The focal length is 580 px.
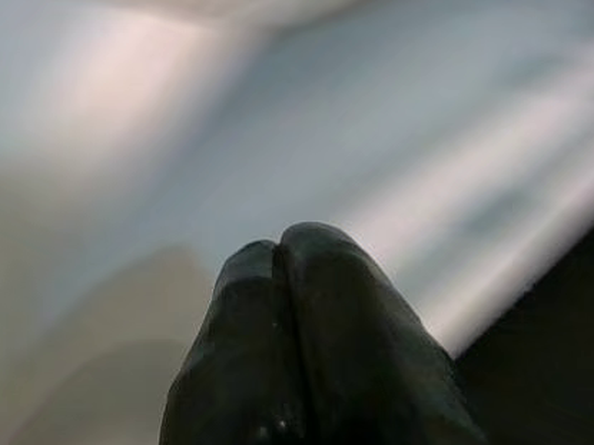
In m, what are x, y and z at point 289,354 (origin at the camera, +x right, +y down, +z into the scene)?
(-0.001, 0.015, 0.067)

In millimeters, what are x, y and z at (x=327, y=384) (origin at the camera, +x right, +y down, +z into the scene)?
(3, 17, 63)

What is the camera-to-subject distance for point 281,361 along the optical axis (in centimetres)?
6.4

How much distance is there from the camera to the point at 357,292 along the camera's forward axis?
70mm

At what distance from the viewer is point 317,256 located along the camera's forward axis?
0.252 feet

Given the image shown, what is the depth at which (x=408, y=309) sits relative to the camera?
7.6 centimetres

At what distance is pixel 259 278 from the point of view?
0.251 feet

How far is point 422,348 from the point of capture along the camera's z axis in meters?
0.067

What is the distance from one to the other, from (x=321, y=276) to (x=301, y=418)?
0.71 inches

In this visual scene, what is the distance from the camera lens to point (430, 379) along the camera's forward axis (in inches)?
2.47

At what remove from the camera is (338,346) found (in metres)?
0.065

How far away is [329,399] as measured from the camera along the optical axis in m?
0.062

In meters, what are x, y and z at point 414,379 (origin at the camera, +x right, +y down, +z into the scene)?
(0.012, 0.016, 0.061)
